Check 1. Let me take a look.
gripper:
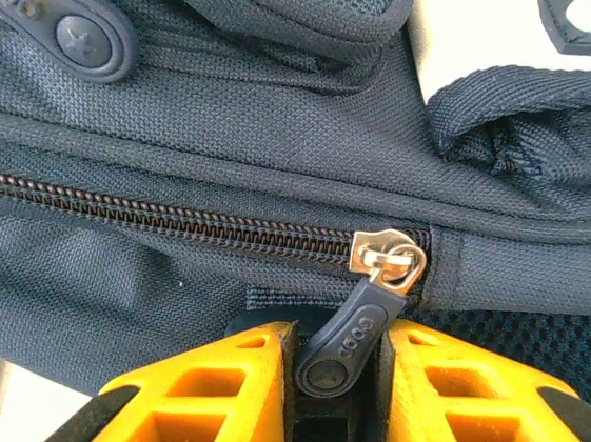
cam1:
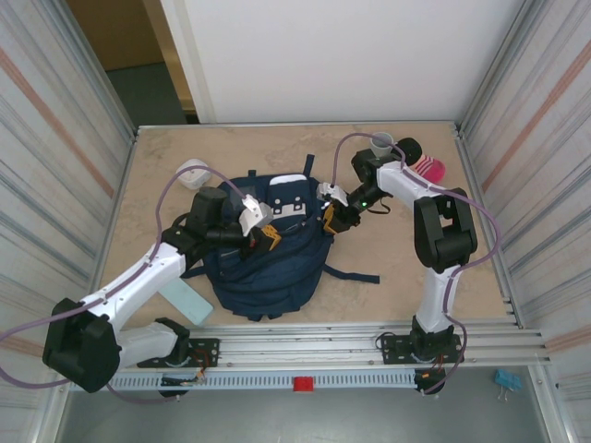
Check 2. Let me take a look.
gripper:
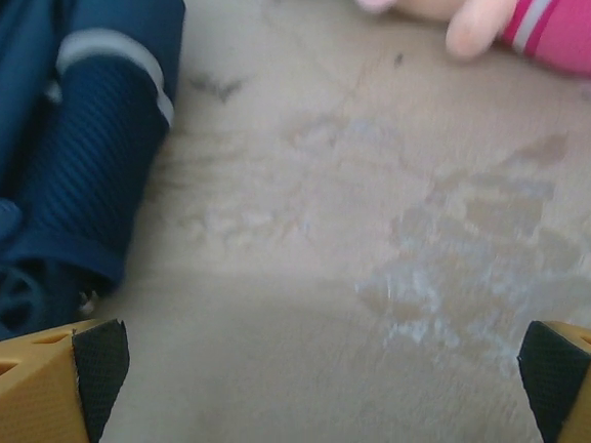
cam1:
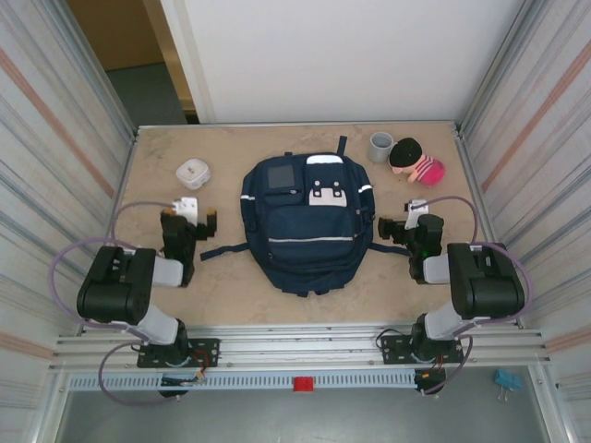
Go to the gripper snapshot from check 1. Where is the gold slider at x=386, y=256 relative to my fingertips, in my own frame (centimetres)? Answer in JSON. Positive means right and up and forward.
{"right_cm": 0.9, "up_cm": 2.6, "forward_cm": -0.4}
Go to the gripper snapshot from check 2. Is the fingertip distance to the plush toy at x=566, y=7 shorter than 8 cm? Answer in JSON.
{"result": false}
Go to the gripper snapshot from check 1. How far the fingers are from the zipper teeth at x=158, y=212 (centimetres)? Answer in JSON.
{"result_cm": 4.8}
